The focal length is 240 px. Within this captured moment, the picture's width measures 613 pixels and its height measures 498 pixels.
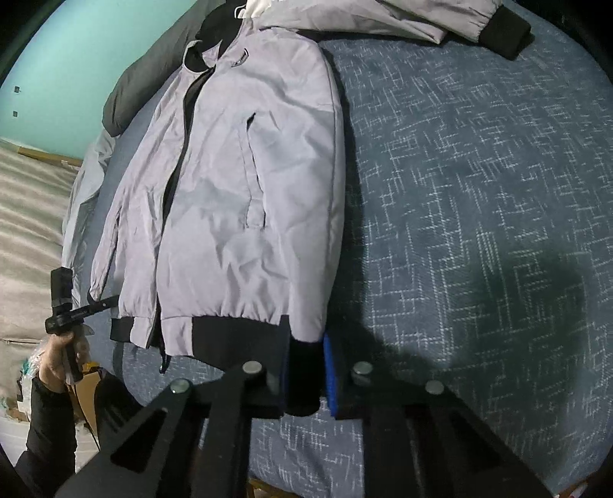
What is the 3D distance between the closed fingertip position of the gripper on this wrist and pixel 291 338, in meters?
0.025

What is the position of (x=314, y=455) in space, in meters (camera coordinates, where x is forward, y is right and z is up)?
(0.109, 0.005, -0.117)

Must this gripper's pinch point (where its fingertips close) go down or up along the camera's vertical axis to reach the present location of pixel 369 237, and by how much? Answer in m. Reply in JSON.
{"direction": "up", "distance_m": 0.050}

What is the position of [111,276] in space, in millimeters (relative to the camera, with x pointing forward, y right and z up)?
(383, -422, -27)

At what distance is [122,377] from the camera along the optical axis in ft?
0.966

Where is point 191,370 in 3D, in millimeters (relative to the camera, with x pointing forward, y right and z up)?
(186, -107, -99)

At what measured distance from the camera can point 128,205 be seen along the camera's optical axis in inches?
14.28

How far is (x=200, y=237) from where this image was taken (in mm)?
180

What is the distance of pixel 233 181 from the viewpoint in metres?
0.186

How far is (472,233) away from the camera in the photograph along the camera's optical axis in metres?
0.093

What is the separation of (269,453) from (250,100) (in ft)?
1.026

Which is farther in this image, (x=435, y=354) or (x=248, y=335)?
(x=248, y=335)

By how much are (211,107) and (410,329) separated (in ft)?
1.060

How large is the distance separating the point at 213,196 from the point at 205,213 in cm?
1.9

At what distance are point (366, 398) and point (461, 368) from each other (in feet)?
0.188

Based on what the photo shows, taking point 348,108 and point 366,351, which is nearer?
point 366,351

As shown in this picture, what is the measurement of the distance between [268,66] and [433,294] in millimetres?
281

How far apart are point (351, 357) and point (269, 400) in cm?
3.7

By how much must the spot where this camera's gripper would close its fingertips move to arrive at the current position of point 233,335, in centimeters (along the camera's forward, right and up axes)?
(2.4, -5.2, -1.3)

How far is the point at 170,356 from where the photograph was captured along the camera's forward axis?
0.685 feet

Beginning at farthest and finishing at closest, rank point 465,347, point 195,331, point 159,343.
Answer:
1. point 159,343
2. point 195,331
3. point 465,347

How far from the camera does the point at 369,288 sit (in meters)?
0.117

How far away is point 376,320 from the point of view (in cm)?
11.1

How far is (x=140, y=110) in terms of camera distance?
0.685 m

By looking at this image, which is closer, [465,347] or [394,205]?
[465,347]

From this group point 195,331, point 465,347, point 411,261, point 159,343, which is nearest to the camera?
point 465,347

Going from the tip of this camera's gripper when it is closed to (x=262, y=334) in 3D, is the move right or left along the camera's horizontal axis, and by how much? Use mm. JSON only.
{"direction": "left", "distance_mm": 29}
